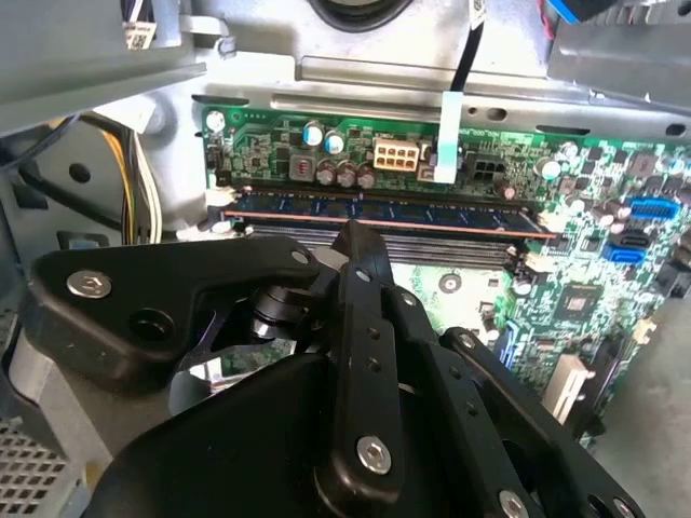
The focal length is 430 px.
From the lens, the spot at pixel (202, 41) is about 17 cm away.
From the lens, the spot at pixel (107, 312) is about 7 cm away.
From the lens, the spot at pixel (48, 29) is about 9 cm away.
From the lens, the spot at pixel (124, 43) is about 12 cm away.
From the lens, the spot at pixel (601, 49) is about 15 cm away.
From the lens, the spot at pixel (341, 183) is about 19 cm away.
